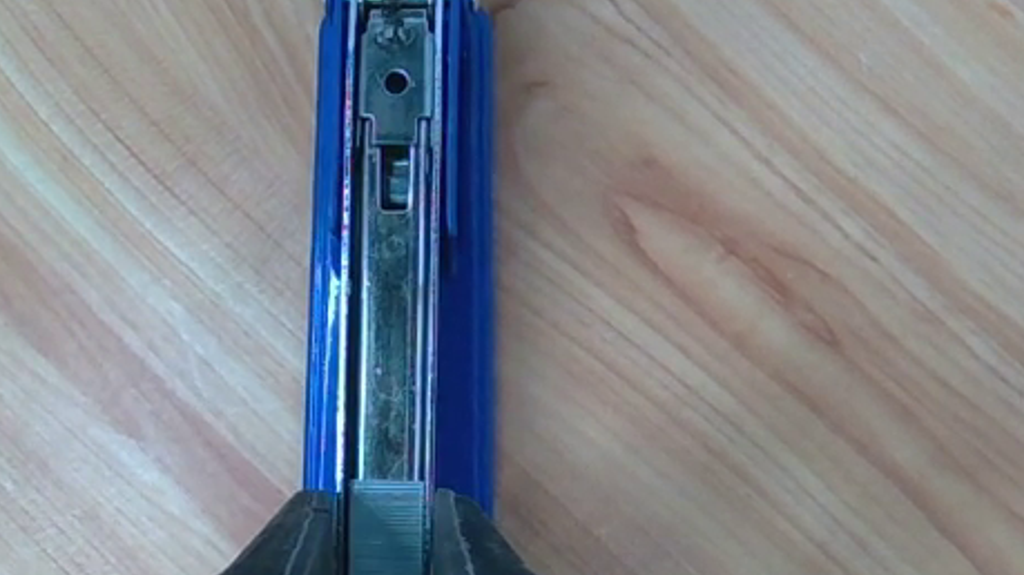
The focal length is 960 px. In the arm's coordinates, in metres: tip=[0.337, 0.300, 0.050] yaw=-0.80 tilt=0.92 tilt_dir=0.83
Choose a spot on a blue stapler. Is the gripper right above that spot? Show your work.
Blue stapler: pixel (400, 357)
Spot straight below the gripper: (344, 521)
Gap right in the picture ~ 0.009 m
Gap up in the picture ~ 0.026 m
Picture right, in the arm's axes = (cos(yaw), sin(yaw)) = (cos(-0.80), sin(-0.80)) = (0.697, -0.717)
Picture up, in the arm's axes = (-sin(yaw), cos(yaw)) = (0.717, 0.697)
Move = gap right * picture right + gap up * picture up = 0.009 * (0.697, -0.717) + 0.026 * (0.717, 0.697) = (0.025, 0.012) m
Goal = tip + move = (0.337, 0.300) + (0.025, 0.012) = (0.362, 0.312) m
Distance to move = sqrt(0.025**2 + 0.012**2) = 0.028 m
Lined up (within 0.02 m)? 0.028 >= 0.02, so no
